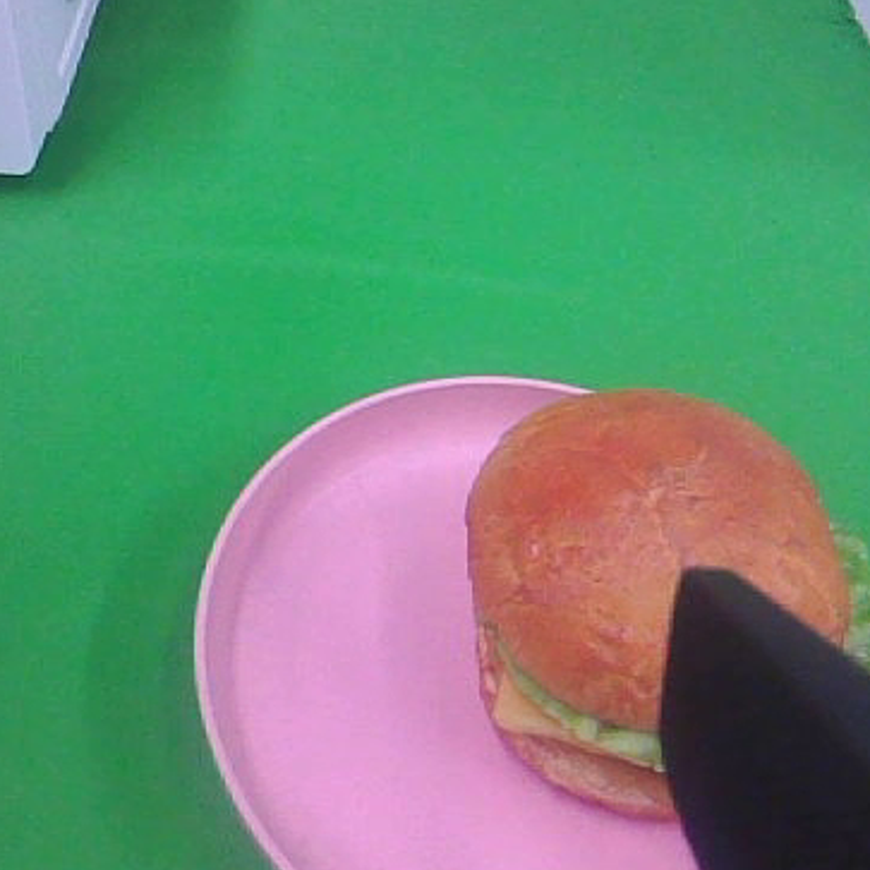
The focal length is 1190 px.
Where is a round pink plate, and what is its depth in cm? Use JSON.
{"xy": [331, 710], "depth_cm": 36.8}
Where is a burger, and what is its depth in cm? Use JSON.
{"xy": [643, 566], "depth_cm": 30.8}
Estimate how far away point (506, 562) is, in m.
0.324
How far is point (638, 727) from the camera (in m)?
0.308
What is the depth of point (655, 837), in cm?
34.9
